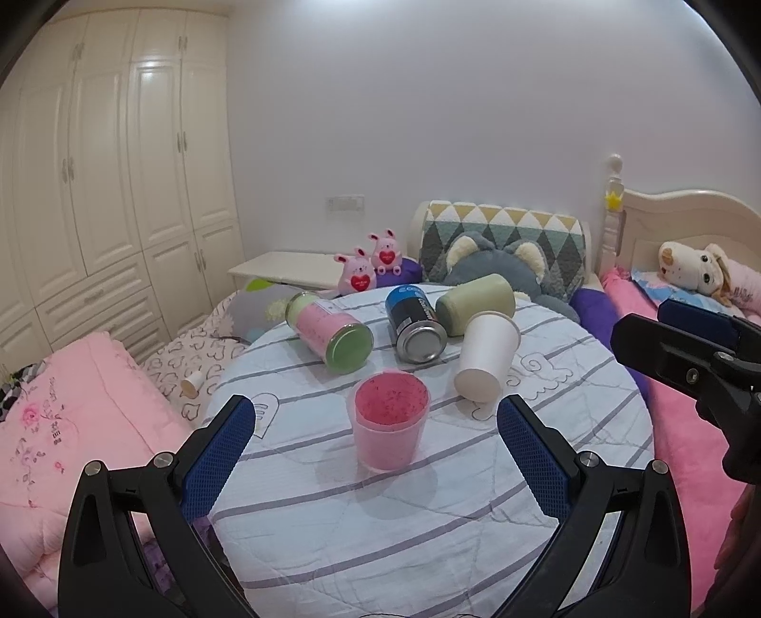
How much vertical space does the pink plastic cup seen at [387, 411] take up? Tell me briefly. Its top is 64 mm up.
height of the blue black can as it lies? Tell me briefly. It stands 59 mm high.
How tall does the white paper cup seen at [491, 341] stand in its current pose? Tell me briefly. It's 65 mm tall.
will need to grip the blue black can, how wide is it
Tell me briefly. It's about 58 mm across.
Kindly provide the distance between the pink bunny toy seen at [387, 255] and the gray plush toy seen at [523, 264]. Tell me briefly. The distance is about 494 mm.
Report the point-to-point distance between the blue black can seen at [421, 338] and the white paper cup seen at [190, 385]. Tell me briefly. Looks like 975 mm.
